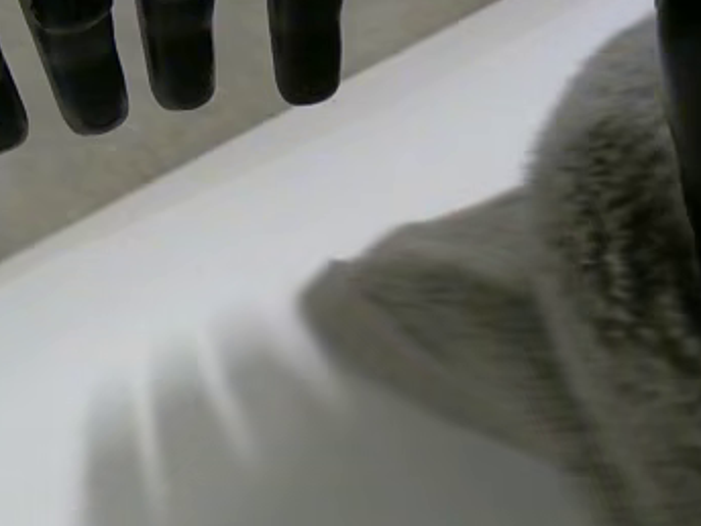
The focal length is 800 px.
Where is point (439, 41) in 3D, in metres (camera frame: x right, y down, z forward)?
(0.064, -0.160, 0.607)

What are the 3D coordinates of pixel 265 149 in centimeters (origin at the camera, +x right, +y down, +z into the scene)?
(-5.7, -7.4, 54.5)

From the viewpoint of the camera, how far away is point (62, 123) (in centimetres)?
57.9

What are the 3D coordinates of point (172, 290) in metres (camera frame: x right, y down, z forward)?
(-0.084, 0.013, 0.378)

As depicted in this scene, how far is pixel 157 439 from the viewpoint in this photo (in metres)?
0.26

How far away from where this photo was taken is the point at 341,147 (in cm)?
47.6

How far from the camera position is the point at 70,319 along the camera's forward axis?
40.7 centimetres

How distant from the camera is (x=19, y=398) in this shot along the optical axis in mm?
342

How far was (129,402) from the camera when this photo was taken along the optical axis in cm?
29.3

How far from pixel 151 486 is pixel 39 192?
15.97 inches

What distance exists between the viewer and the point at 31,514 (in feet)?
0.83

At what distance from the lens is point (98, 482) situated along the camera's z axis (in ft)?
0.83

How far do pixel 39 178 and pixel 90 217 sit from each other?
46 millimetres

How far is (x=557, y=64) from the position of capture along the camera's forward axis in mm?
447
